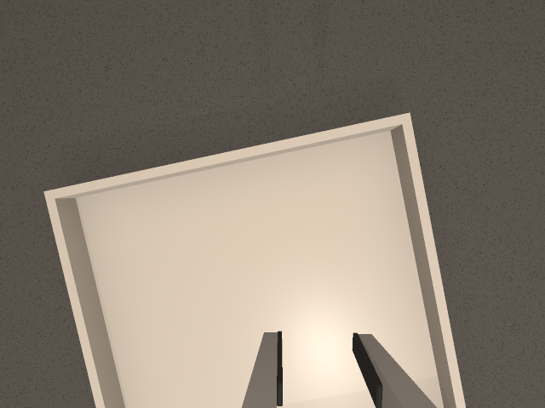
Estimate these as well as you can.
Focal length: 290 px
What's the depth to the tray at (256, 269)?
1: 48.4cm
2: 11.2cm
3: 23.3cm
3: 23.3cm

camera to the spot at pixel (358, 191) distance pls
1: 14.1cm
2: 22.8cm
2: 22.8cm

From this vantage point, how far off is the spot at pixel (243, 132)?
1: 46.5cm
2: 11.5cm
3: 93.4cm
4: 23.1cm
4: 23.1cm

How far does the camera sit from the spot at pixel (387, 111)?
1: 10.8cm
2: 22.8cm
2: 22.8cm

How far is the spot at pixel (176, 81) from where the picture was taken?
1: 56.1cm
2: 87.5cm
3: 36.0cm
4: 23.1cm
4: 23.1cm

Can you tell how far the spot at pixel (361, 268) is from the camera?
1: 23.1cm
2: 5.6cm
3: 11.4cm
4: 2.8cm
1: 23.1cm

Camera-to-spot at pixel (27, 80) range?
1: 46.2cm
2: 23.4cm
2: 23.4cm

